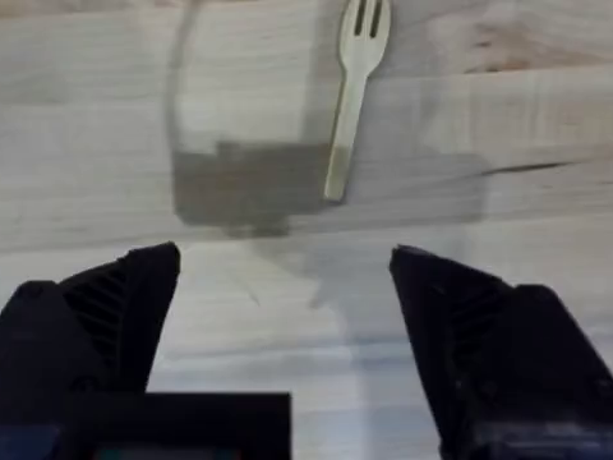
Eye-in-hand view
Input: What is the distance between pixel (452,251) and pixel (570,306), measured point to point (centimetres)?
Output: 9.9 centimetres
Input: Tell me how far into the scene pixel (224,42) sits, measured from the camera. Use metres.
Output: 0.252 metres
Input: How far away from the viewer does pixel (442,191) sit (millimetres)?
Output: 295 millimetres
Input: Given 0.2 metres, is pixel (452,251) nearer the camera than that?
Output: no
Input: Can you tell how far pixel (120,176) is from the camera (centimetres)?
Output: 27.6 centimetres
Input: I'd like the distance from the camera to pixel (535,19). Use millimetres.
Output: 261 millimetres
